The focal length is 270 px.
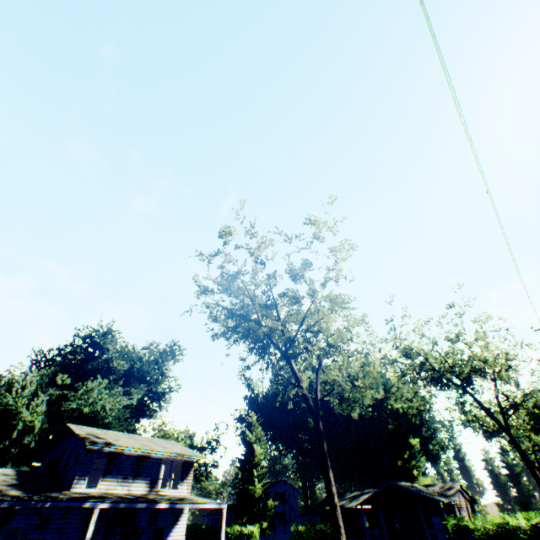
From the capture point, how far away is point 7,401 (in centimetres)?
3094

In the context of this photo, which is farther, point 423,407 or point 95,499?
point 423,407

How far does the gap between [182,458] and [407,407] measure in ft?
153

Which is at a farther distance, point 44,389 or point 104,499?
point 44,389

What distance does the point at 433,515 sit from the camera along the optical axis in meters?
34.6

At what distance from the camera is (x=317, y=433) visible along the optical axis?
17.9 metres

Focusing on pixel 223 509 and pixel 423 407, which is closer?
pixel 223 509

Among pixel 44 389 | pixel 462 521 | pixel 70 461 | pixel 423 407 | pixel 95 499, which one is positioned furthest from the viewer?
pixel 423 407

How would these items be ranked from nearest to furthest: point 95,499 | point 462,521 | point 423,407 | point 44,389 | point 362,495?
1. point 95,499
2. point 462,521
3. point 44,389
4. point 362,495
5. point 423,407

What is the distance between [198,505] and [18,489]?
12.0m

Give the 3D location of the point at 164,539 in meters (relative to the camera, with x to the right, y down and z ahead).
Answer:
(-8.50, 21.83, 21.86)

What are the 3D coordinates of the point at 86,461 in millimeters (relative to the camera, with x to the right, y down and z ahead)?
(-13902, 14541, 20453)

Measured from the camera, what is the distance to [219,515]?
58.1m

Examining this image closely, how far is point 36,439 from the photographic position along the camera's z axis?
32.1 meters

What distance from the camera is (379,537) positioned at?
35.8m

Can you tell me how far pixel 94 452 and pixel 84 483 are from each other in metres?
1.91

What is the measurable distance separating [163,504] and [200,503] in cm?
312

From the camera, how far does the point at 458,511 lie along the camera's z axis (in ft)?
112

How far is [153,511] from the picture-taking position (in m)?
22.2

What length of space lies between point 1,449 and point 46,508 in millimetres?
25114

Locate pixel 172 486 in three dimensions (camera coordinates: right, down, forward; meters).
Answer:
(-8.78, 19.49, 24.31)

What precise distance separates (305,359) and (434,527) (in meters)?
31.1

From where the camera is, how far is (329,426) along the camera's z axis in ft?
206
